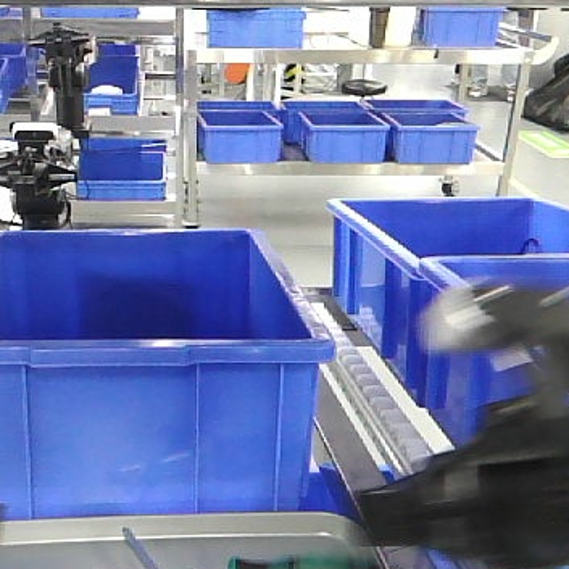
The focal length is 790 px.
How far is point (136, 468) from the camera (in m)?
0.653
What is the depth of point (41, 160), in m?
1.335
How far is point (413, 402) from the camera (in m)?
0.924
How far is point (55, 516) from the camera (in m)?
0.657
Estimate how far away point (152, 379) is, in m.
0.633
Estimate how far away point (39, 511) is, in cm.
65.8
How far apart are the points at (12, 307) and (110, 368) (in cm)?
46.5
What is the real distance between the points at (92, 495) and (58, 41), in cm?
142.7
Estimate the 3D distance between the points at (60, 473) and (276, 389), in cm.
19.0
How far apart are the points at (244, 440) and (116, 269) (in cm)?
46.3
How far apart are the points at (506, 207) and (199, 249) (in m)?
0.583
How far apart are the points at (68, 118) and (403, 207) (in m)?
1.045
